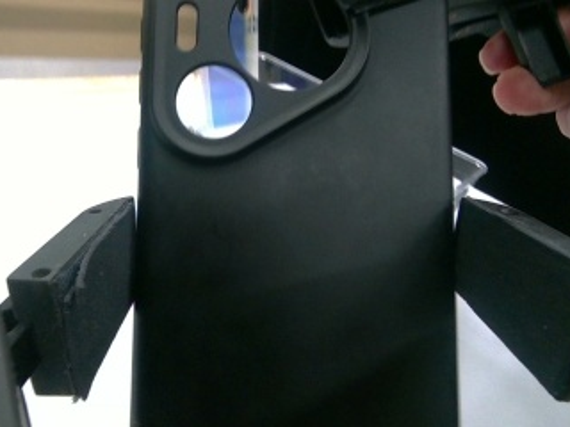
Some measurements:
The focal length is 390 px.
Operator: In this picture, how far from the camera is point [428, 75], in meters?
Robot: approximately 0.092 m
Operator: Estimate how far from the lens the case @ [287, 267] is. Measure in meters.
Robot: approximately 0.082 m
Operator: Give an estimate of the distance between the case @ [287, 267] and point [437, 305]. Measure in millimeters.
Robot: approximately 33 mm
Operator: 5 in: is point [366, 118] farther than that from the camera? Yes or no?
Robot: no
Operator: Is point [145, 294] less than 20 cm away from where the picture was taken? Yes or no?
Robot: yes
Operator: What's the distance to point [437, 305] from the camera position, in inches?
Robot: approximately 3.4 in
